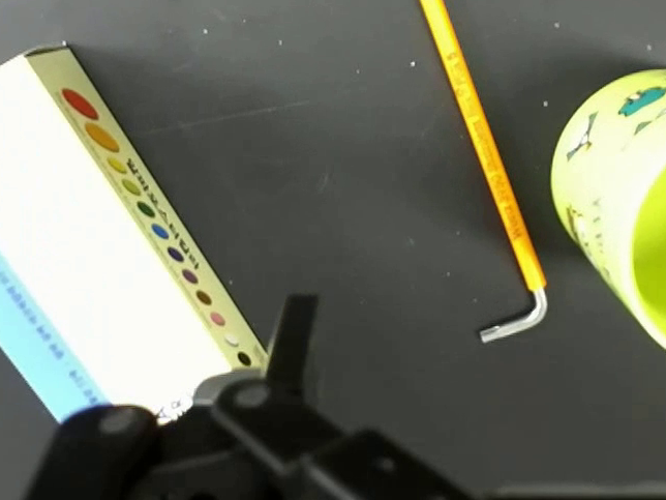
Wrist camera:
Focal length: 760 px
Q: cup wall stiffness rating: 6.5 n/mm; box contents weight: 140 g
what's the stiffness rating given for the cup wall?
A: 6.5 n/mm
Q: Measure the white-topped box at (x=73, y=241) to the orange-sleeved hex key at (x=482, y=138), straight line.
A: 16.1 cm
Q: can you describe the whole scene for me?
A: a dark, speckled surface holds a box with a row of colored dots on its side, an l-shaped tool with an orange sleeve and a bare metal end, and a yellow-green cup with little pictures on it. the cup is cut off at the right edge, and part of a black gripper shows blurry at the bottom.
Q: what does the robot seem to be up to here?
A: it looks like the gripper is hovering over a few objects on a dark surface, maybe about to pick one up.
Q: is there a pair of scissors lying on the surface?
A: no, there aren't any scissors in view.
